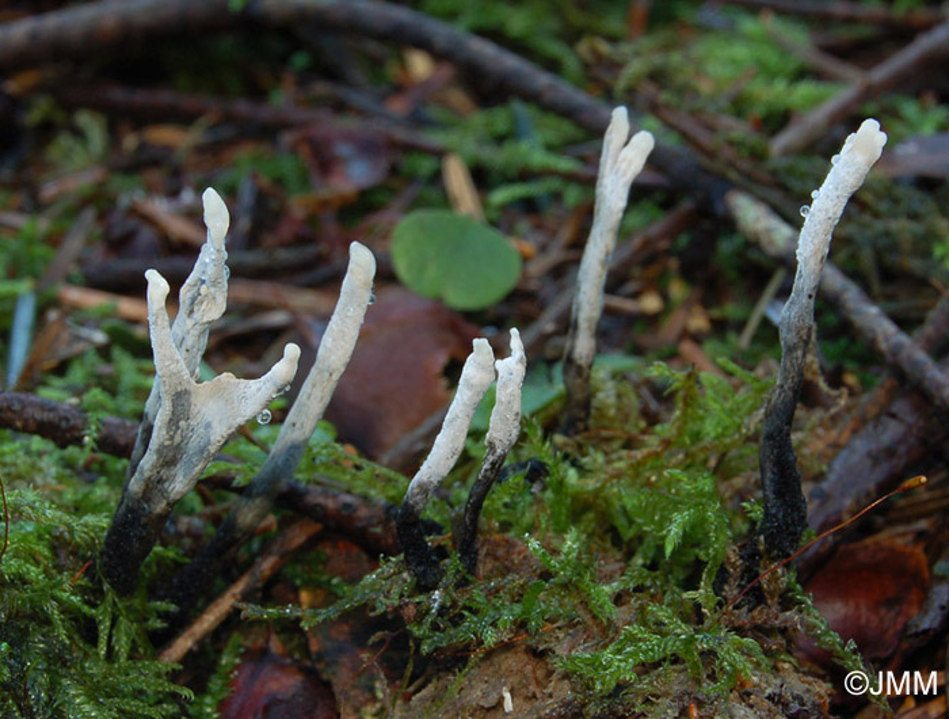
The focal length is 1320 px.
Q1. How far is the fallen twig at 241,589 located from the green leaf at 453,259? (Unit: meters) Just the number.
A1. 0.062

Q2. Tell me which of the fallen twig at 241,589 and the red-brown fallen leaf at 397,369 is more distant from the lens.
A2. red-brown fallen leaf

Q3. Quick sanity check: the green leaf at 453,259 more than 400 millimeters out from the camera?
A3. Nope.

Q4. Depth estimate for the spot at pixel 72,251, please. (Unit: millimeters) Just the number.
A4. 203

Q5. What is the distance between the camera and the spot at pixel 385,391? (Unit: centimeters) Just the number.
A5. 15.9

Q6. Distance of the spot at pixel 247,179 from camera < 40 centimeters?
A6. Yep.

